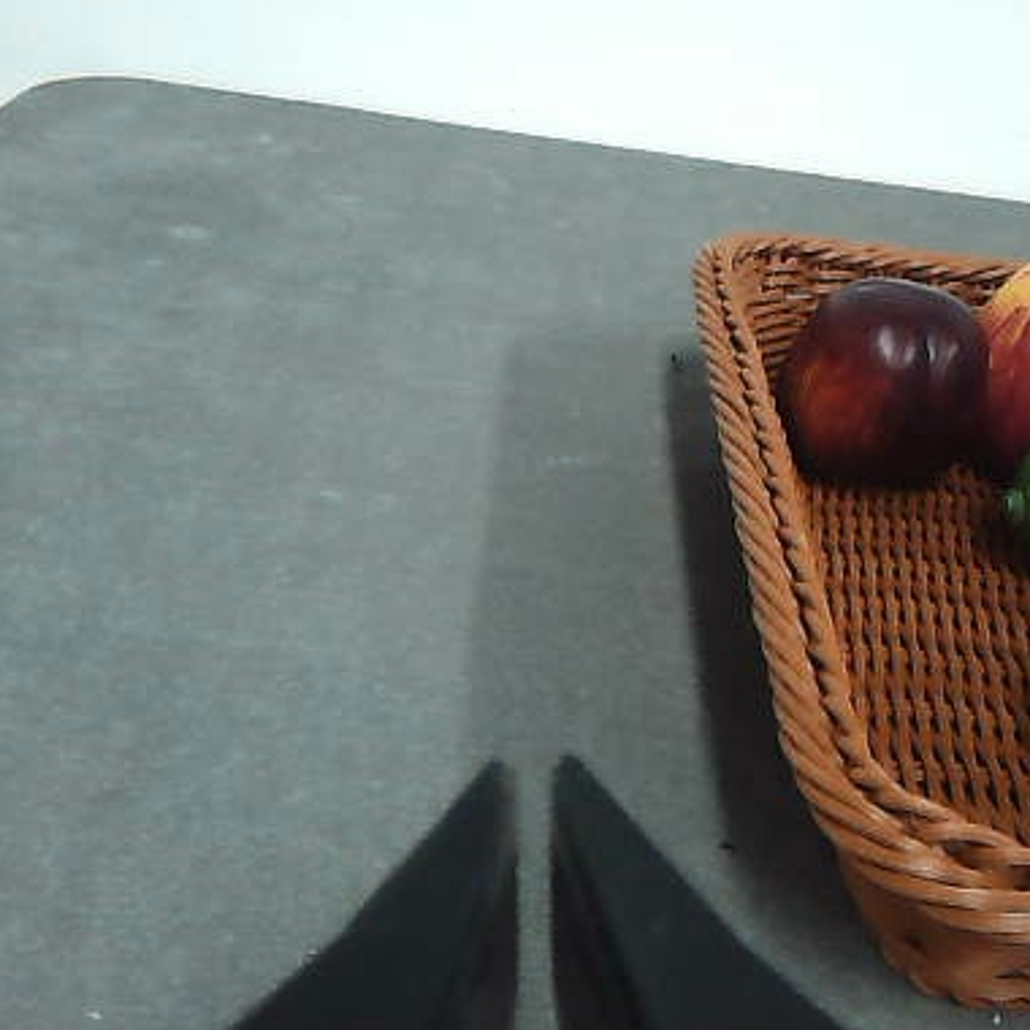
To find the dark purple fruit at [887, 380] in a copy of this photo rotated 180 degrees, should you look on the right or left? -> left
Would the dark purple fruit at [887, 380] have to move leftward in the picture to reach its centre? -> yes
